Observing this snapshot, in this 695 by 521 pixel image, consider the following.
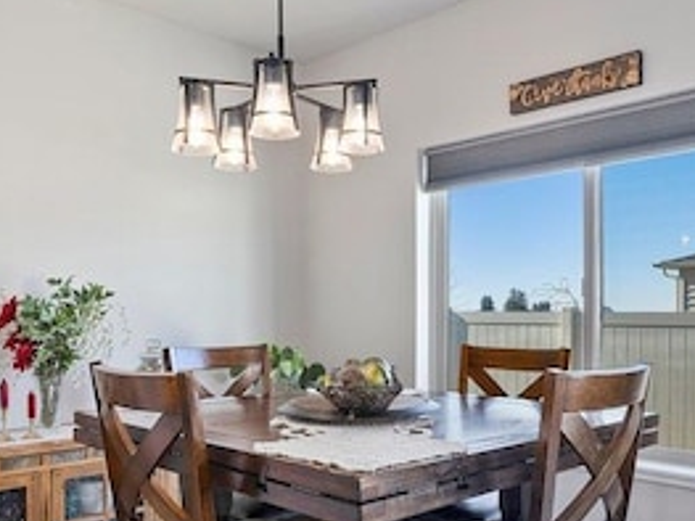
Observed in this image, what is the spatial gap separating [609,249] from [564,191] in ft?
1.15

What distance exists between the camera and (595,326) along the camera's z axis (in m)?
3.07

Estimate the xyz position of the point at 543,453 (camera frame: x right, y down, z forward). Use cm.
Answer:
(38, 38, 135)

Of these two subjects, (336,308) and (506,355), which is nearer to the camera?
(506,355)

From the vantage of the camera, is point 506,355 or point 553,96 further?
point 553,96

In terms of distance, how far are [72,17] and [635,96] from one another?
8.20 ft

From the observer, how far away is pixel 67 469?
8.91 feet

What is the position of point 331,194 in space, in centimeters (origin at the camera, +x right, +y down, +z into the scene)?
(-9, -36, 412)

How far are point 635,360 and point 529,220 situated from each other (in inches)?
31.8

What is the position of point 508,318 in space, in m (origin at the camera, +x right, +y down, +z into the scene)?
(0.78, 0.29, 3.43)

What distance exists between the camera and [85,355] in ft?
10.4

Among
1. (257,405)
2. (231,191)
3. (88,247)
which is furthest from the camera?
(231,191)

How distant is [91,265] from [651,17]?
8.58ft

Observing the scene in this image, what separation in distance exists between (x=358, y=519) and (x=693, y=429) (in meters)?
2.09

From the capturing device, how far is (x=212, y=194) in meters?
3.88

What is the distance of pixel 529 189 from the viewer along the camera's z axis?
3.40 m

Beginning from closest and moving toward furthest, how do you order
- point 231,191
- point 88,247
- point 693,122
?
point 693,122, point 88,247, point 231,191

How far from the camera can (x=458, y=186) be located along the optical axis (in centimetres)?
356

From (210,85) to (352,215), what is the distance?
2017 millimetres

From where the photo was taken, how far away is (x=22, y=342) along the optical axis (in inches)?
111

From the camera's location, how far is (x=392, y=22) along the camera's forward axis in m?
3.75

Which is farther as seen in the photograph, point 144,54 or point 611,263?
point 144,54

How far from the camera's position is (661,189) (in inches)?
116
